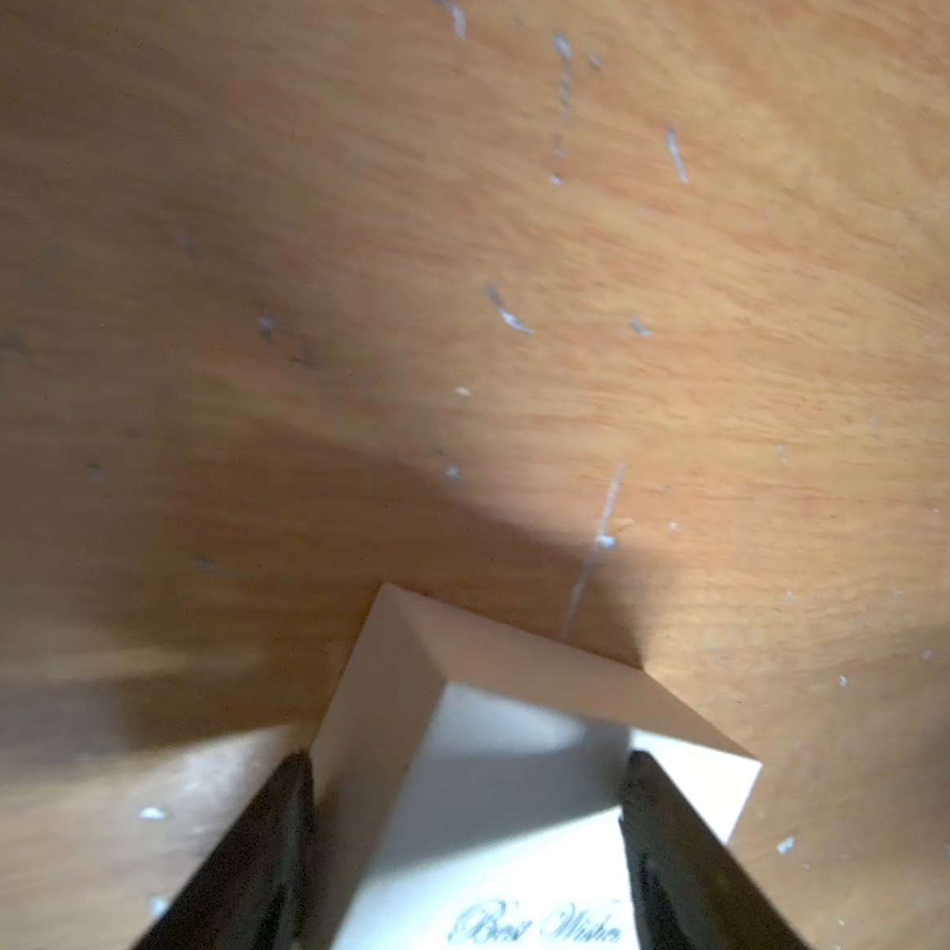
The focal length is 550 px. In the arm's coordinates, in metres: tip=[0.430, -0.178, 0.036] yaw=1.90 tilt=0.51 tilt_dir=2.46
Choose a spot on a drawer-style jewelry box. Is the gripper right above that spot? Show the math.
Drawer-style jewelry box: at (502, 820)
Going straight down, the gripper lands at: (445, 771)
Offset right in the image: about 0.004 m
Offset up in the image: about 0.000 m
Image right, in the arm's axes = (cos(yaw), sin(yaw)) = (cos(1.90), sin(1.90)) = (-0.323, 0.946)
Image up, in the arm's axes = (-sin(yaw), cos(yaw)) = (-0.946, -0.323)
Move = offset right * image right + offset up * image up = 0.004 * (-0.323, 0.946) + 0.000 * (-0.946, -0.323) = (-0.001, 0.004) m
New position = tip + move = (0.430, -0.178) + (-0.001, 0.004) = (0.429, -0.174) m
Distance to move = sqrt((-0.001)^2 + 0.004^2) = 0.004 m
Lined up (within 0.02 m)? 0.004 < 0.02, so yes
